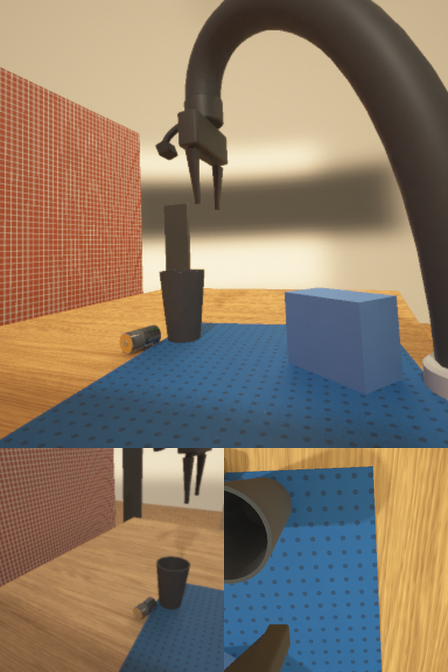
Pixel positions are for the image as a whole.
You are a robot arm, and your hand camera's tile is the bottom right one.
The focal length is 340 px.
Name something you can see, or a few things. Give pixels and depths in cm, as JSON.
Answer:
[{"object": "cup", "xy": [228, 527], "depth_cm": 28.9}]

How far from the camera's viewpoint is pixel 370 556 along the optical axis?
32.5cm

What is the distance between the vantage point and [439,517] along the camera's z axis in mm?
304

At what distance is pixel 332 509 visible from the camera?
1.024 ft

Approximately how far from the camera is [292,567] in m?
0.339
